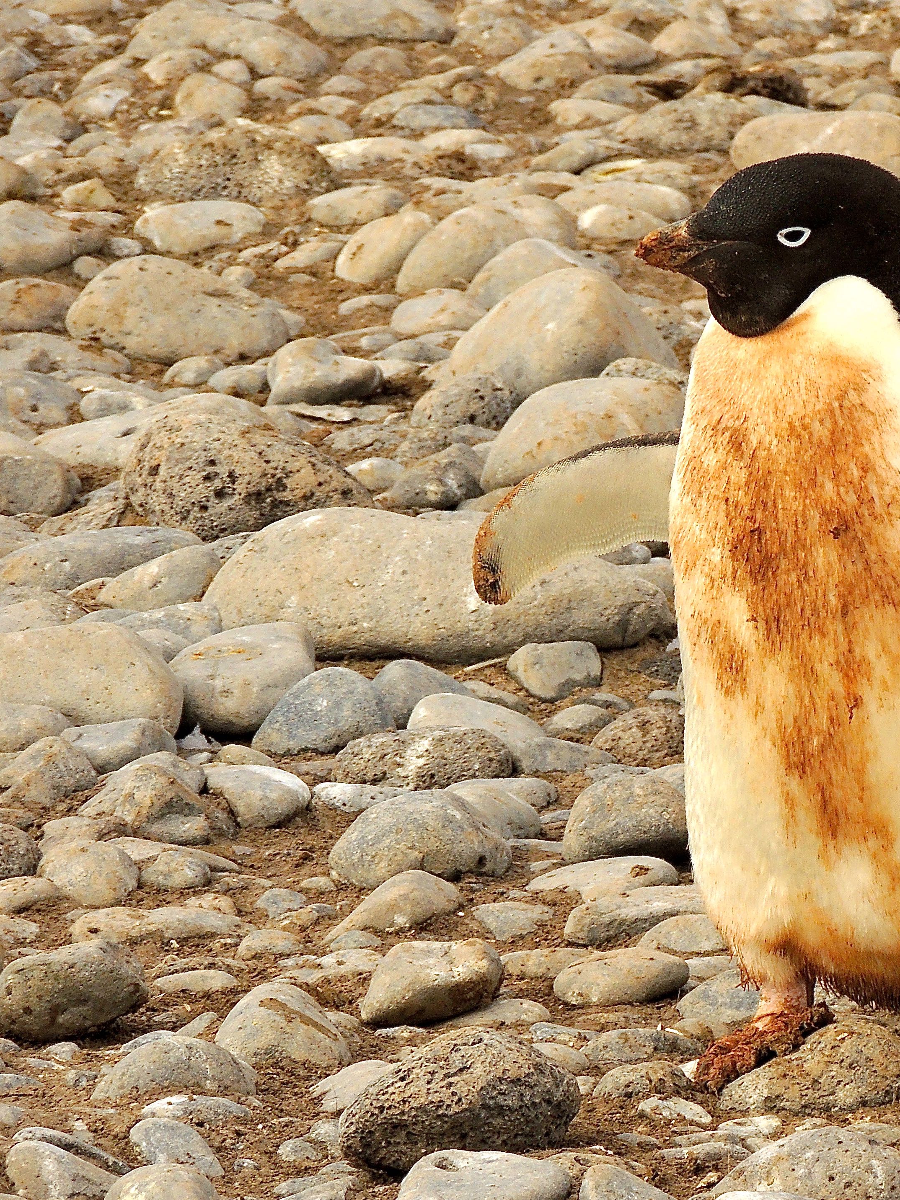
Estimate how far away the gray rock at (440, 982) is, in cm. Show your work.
Opposite edges: (369, 984), (501, 978)
Actual size ≈ 24.7 cm
Size in the image = √((501 − 369)² + (984 − 978)²) = 132 px
Focal length ≈ 4290 px
Depth = focal length × actual size ÷ size in the image = 4290 × 24.7 ÷ 132 = 802.8 cm
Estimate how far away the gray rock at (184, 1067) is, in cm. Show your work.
Opposite edges: (95, 1086), (256, 1081)
Actual size ≈ 26.9 cm
Size in the image = √((256 − 95)² + (1086 − 1081)²) = 161 px
Depth = focal length × actual size ÷ size in the image = 4290 × 26.9 ÷ 161 = 716.8 cm
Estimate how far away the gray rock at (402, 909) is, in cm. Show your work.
Opposite edges: (329, 937), (458, 891)
Actual size ≈ 29.1 cm
Size in the image = √((458 − 329)² + (937 − 891)²) = 137 px
Depth = focal length × actual size ÷ size in the image = 4290 × 29.1 ÷ 137 = 911.2 cm
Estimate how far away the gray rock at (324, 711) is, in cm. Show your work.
Opposite edges: (253, 746), (379, 694)
Actual size ≈ 36.3 cm
Size in the image = √((379 − 253)² + (746 − 694)²) = 136 px
Depth = focal length × actual size ÷ size in the image = 4290 × 36.3 ÷ 136 = 1145.1 cm
